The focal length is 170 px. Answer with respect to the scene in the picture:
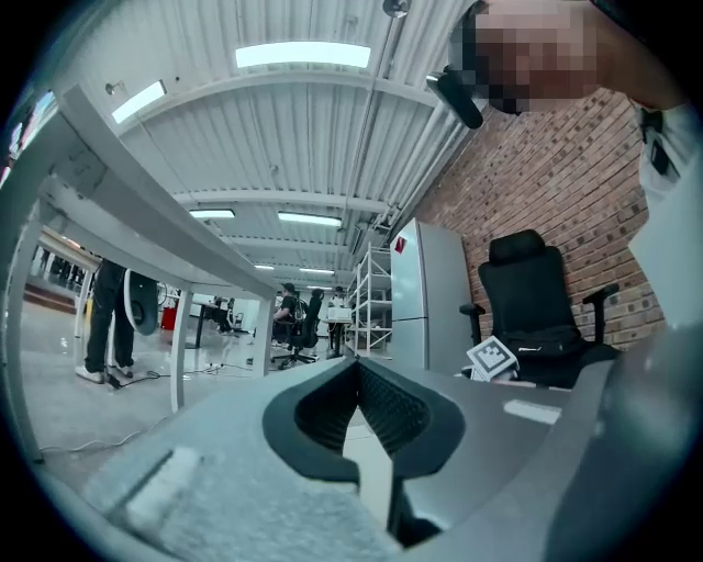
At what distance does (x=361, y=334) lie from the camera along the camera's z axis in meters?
3.26

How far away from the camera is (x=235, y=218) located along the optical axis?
3.43m

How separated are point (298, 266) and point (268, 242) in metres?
1.14

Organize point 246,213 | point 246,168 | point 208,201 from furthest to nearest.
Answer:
point 246,213, point 208,201, point 246,168

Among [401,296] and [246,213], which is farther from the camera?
[246,213]

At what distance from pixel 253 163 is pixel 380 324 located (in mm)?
3456

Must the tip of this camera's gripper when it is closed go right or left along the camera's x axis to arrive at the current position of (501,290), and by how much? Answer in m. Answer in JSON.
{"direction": "right", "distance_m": 0.838}

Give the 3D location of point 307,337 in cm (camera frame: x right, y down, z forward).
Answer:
(-64.8, 84.3, 214.1)

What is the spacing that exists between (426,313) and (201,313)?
129.60 inches

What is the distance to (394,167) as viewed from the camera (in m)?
2.25

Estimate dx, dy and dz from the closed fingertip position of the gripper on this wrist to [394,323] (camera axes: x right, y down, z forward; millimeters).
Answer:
(363, 384, 1366)

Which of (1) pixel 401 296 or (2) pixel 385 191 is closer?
(1) pixel 401 296

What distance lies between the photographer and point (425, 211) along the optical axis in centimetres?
221.4

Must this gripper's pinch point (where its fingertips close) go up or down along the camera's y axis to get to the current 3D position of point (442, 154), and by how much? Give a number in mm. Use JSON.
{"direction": "up", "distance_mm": 1493}

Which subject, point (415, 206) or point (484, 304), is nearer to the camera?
point (484, 304)

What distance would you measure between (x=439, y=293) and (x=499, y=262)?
0.47m

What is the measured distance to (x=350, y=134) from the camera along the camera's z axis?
1785mm

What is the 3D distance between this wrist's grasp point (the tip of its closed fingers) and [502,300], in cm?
103.9

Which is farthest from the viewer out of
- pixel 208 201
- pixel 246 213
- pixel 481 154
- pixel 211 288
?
pixel 246 213

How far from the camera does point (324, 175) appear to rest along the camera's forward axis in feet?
8.03

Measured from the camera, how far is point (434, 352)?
102.2 cm

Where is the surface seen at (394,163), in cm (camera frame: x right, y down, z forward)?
(60.2, -169.4, 217.2)

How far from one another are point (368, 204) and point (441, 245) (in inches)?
76.80

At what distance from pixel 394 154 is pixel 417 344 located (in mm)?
2428

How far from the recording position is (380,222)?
9.927ft

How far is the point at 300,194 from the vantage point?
2749 mm

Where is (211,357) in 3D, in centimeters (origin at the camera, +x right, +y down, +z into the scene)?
(-189.2, 108.0, 166.5)
